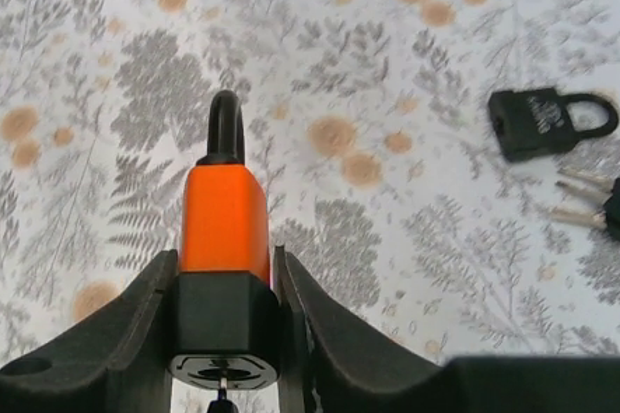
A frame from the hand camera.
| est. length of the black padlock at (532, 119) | 0.090 meters |
